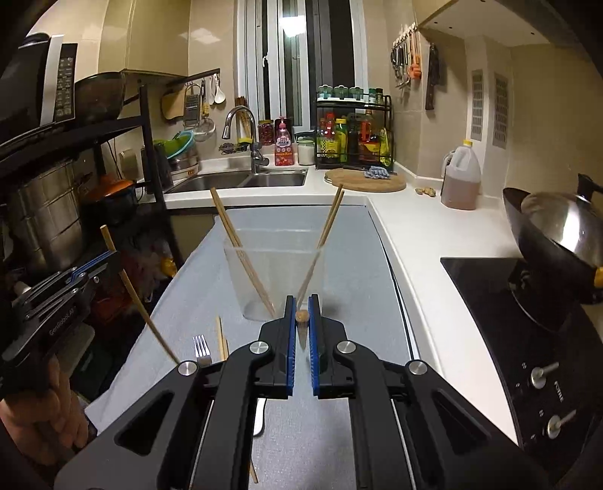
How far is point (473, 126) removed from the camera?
2.051 ft

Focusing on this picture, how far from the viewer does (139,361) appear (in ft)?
0.958

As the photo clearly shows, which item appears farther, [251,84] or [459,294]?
[251,84]

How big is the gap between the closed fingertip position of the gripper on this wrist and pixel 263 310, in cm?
27.6

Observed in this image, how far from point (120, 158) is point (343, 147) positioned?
3.868ft

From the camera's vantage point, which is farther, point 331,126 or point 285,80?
point 285,80

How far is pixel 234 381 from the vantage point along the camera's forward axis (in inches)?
2.40

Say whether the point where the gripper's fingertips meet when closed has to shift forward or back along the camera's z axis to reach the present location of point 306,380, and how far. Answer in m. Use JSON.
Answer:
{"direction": "forward", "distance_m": 0.160}

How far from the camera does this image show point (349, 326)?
37.1cm

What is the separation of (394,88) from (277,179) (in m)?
0.802

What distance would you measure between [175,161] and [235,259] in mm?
1124

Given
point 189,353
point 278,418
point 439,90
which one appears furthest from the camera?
point 439,90

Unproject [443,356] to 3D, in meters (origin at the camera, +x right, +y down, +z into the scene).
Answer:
(0.189, 0.147, 0.242)

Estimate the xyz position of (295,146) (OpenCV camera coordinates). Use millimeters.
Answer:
(-36, -579, 1259)

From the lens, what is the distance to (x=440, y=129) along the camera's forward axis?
0.699 m

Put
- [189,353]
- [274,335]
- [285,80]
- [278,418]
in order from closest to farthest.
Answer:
[274,335] < [278,418] < [189,353] < [285,80]

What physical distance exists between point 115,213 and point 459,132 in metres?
1.355

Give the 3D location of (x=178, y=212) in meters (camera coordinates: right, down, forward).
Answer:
(-0.522, -0.145, 0.878)

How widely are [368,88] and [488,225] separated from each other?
99.9 cm

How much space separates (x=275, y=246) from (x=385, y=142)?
990 mm

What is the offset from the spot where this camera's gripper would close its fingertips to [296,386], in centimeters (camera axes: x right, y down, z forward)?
(-0.8, 16.0, 15.3)

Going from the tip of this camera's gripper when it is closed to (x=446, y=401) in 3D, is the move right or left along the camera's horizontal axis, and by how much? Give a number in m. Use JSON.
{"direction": "right", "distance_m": 0.044}

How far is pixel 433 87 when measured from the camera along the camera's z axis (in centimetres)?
61.3

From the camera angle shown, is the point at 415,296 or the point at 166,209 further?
the point at 166,209

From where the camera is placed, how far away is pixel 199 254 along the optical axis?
1.914 ft

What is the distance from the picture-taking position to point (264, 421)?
234 millimetres

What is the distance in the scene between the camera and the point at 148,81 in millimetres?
870
